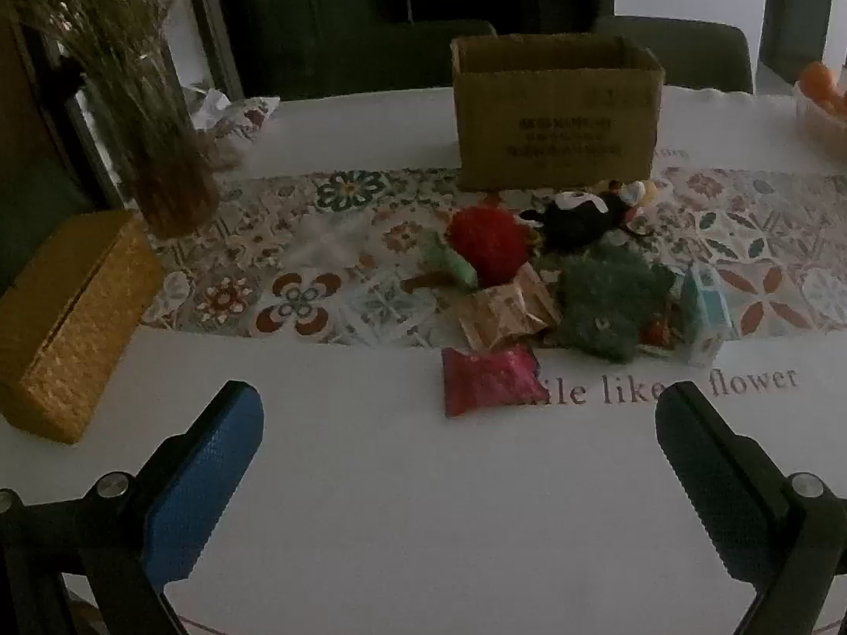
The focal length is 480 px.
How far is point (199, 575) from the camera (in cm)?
25.1
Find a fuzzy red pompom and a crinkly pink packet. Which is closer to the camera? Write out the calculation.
Fuzzy red pompom: at (487, 238), depth ≈ 42.3 cm
Crinkly pink packet: at (487, 379), depth ≈ 35.0 cm
Comparison: 35.0 < 42.3
Closer to the camera: crinkly pink packet
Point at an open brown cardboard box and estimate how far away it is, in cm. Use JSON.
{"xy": [557, 110], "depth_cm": 49.8}
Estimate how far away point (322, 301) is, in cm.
46.0
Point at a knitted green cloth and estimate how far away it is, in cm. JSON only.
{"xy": [609, 301], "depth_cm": 38.0}
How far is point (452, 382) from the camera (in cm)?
36.0
